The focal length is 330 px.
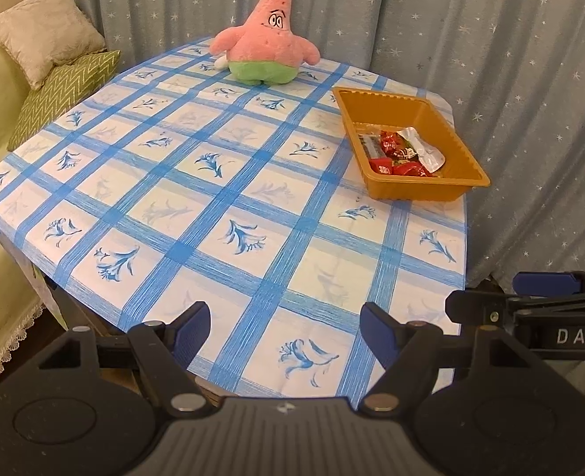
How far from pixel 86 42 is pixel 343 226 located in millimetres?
1373

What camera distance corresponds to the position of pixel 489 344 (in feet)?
0.255

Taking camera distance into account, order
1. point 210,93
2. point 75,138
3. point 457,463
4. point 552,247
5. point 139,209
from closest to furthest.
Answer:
point 457,463, point 139,209, point 75,138, point 210,93, point 552,247

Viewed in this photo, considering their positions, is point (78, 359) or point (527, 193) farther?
point (527, 193)

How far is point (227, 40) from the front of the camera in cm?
60.3

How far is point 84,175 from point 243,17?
2.598 feet

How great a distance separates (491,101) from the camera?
0.836 m

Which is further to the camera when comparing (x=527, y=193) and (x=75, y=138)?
(x=527, y=193)

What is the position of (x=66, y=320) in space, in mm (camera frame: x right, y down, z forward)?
(-565, 212, 669)

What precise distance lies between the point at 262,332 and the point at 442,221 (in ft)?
1.056

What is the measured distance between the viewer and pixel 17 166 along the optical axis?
17.24 inches

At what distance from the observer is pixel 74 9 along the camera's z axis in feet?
3.128

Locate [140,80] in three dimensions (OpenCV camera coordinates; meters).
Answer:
(-0.365, -0.377, 0.670)

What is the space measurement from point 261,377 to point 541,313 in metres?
0.248

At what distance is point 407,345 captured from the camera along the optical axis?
86 mm

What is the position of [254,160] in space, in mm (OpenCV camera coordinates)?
(-61, -124, 514)

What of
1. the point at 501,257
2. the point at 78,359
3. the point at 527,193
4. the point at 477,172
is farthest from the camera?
the point at 501,257

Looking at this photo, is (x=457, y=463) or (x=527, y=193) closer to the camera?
(x=457, y=463)

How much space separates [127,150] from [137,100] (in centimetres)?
19.3

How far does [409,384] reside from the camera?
66 mm

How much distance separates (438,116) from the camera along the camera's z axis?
0.565m

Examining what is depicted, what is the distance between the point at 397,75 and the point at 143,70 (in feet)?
2.450

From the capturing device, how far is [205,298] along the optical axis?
34.4 centimetres
